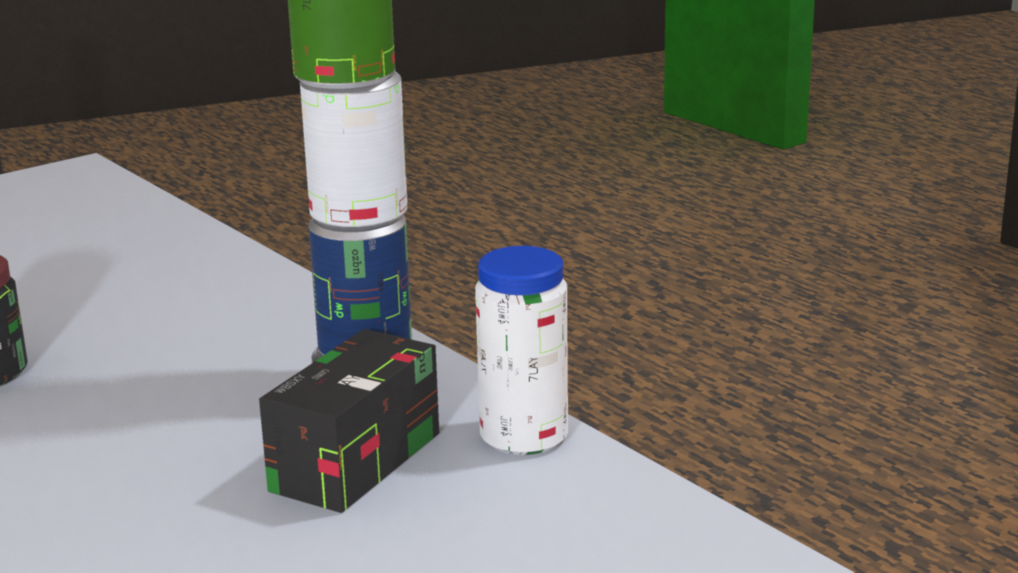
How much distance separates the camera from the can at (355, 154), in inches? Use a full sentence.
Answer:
The can at (355, 154) lies at roughly 44.8 inches from the camera.
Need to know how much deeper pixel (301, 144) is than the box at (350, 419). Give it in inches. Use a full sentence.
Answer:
The depth of pixel (301, 144) exceeds that of the box at (350, 419) by 126.8 inches.
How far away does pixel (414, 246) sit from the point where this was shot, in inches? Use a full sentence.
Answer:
Pixel (414, 246) lies at roughly 140.2 inches from the camera.
